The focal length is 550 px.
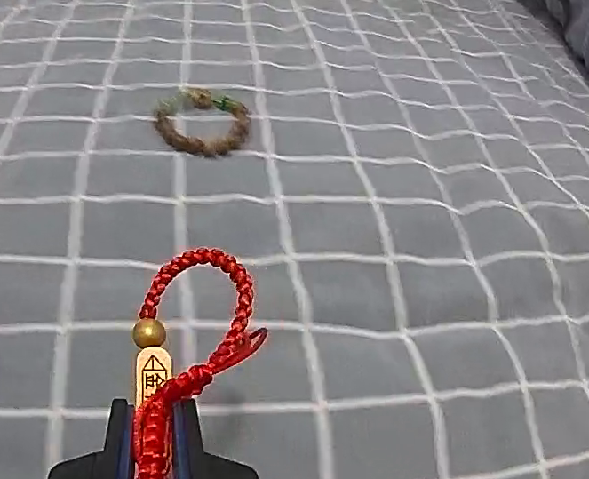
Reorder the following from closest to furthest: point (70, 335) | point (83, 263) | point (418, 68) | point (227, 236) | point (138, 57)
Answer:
point (70, 335)
point (83, 263)
point (227, 236)
point (138, 57)
point (418, 68)

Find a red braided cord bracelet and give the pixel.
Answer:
[190,347]

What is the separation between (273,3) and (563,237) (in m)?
0.32

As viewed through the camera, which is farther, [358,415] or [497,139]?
[497,139]

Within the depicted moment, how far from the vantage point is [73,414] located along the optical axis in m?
0.18

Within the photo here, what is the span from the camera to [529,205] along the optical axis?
0.31m

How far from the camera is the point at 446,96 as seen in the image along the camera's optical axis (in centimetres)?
39.2

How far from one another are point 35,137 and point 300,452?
217mm

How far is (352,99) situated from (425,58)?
0.12 metres

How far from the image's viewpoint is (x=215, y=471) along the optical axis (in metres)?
0.08

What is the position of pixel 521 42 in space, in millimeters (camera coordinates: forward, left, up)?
(528, -253, 209)

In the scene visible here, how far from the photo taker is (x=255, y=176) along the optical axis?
283 mm

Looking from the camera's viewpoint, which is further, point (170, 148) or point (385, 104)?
point (385, 104)

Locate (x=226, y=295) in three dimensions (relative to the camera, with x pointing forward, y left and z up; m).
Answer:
(0.228, 0.028, -0.023)

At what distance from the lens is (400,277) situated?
25.5 centimetres

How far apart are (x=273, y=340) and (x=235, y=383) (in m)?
0.03

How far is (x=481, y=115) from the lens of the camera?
0.38 meters

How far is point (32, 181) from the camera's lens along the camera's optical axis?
0.822ft
